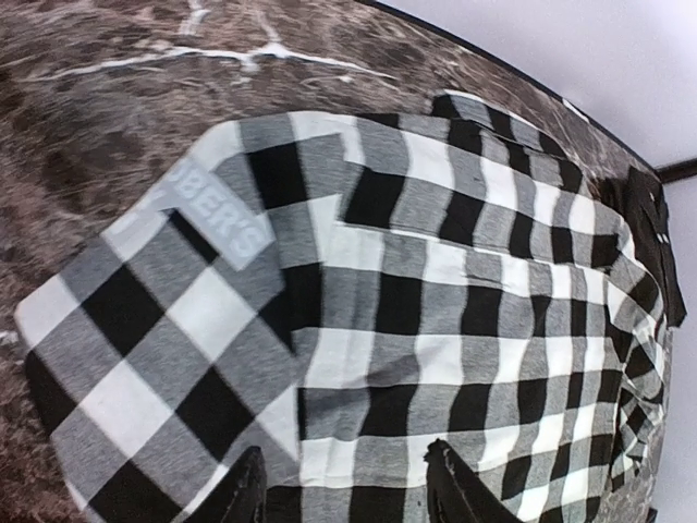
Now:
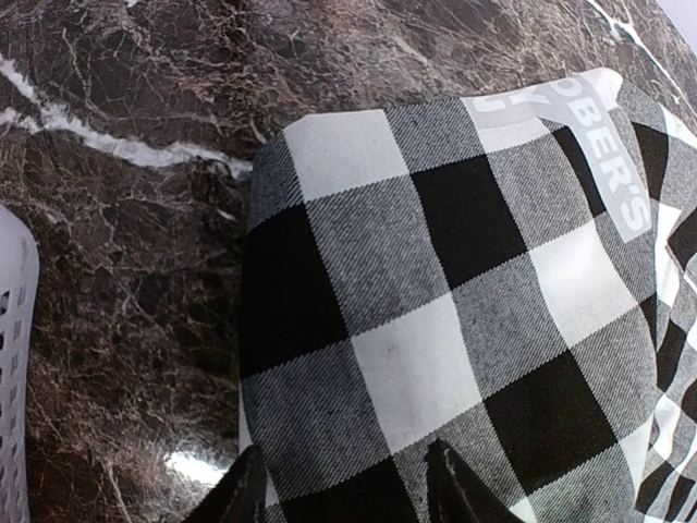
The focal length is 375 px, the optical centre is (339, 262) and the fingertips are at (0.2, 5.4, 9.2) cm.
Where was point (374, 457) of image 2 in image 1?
[120, 461]
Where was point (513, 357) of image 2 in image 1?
[181, 380]
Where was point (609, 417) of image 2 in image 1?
[246, 402]
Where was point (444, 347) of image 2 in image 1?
[132, 390]
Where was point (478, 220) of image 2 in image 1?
[129, 309]
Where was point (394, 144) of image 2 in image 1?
[68, 291]
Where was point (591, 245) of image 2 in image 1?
[214, 285]
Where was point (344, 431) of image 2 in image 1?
[100, 452]
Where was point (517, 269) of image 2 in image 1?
[163, 326]
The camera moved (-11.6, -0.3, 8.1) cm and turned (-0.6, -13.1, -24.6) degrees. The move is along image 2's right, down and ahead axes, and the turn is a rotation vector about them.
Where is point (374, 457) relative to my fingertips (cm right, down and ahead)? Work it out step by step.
Match in image 1: (120, 461)
Lens distortion: too large to triangulate
Depth ≈ 9.4 cm
Right of the camera ≈ 1.0 cm
Down from the camera ≈ 5.4 cm
From the fingertips = (right, down, depth) − fingertips = (1.0, 5.4, 9.4) − (0.2, 5.4, 9.2) = (0.8, 0.0, 0.2) cm
Between the fingers? yes
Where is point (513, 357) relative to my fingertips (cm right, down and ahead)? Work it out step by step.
Match in image 1: (181, 380)
Lens distortion: too large to triangulate
Depth ≈ 11.1 cm
Right of the camera ≈ 5.7 cm
Down from the camera ≈ 3.1 cm
From the fingertips = (right, down, depth) − fingertips = (5.7, 3.1, 11.1) − (0.2, 5.4, 9.2) = (5.5, -2.3, 1.9) cm
Between the fingers? no
